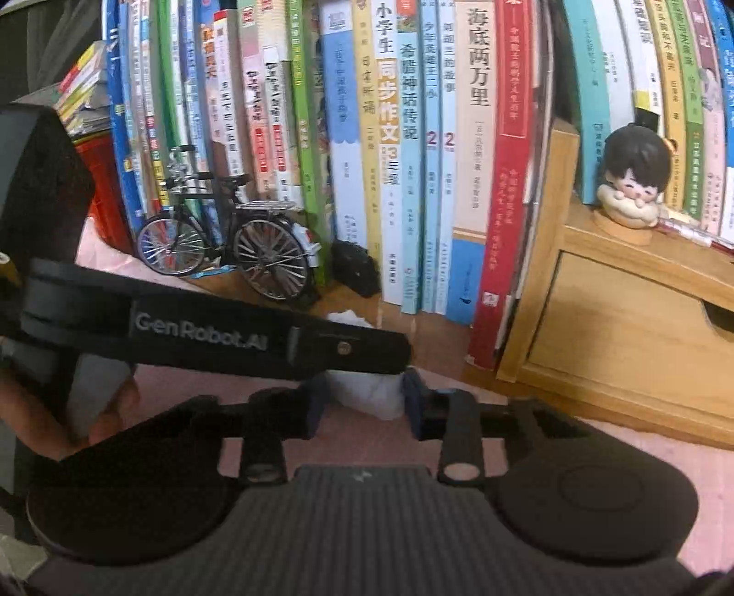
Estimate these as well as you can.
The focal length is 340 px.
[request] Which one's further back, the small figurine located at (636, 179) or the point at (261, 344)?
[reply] The small figurine located at (636, 179).
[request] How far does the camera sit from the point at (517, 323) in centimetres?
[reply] 17.2 centimetres.
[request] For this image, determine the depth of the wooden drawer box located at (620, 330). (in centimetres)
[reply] 14.4 centimetres.
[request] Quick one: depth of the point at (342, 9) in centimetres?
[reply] 15.9 centimetres.
